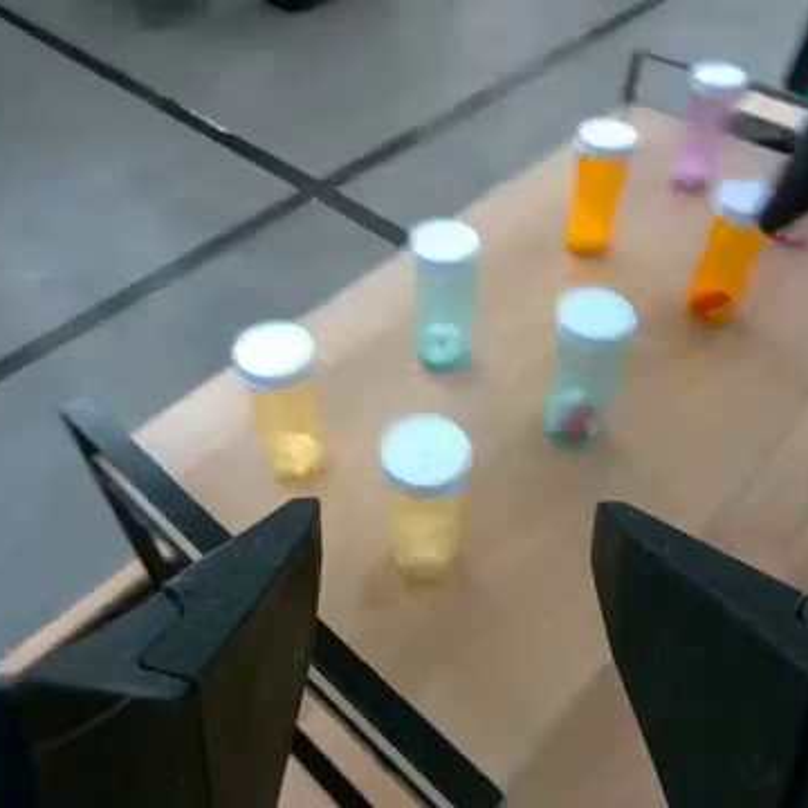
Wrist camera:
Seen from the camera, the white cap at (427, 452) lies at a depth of 21 cm.
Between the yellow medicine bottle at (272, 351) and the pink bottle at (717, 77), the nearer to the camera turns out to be the yellow medicine bottle.
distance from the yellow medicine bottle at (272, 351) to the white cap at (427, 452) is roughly 7 cm
